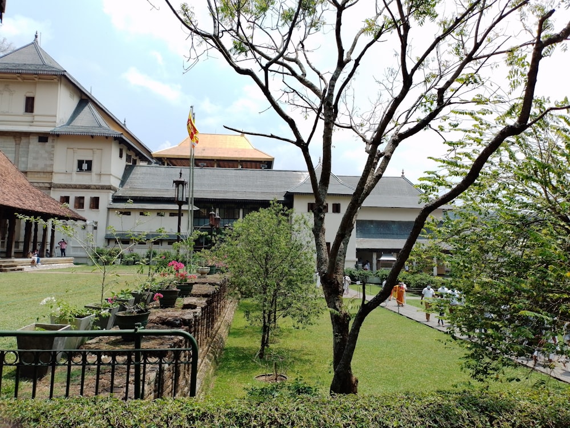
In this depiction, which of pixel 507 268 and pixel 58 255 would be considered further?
pixel 58 255

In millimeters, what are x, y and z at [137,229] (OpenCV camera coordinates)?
(-11420, 1210, 30344)

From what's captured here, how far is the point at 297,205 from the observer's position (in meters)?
29.6

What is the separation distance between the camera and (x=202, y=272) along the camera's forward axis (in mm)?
13258

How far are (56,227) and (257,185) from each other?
93.9 feet

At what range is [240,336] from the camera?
34.6ft

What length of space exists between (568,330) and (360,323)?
92.6 inches

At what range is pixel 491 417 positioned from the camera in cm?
301

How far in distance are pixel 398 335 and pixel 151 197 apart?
80.3 ft

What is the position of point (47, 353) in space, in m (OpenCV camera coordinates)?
(-2.46, 1.44, 4.06)

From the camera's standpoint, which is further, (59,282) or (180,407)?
(59,282)

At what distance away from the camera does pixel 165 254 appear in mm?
10164

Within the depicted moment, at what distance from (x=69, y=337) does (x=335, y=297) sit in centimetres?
283

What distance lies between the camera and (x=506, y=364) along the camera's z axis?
4.01 m

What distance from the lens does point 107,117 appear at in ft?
123

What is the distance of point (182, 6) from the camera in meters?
4.42

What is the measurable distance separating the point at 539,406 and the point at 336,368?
175cm

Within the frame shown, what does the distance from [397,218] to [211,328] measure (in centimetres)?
2698

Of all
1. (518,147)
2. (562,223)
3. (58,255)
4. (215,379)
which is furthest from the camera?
(58,255)

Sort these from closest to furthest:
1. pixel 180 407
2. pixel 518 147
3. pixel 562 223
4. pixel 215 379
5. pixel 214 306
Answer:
1. pixel 180 407
2. pixel 562 223
3. pixel 518 147
4. pixel 215 379
5. pixel 214 306

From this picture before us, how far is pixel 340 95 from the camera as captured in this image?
425 cm

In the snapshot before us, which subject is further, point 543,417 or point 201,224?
point 201,224

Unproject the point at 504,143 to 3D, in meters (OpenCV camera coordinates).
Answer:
(3.06, -0.98, 5.48)
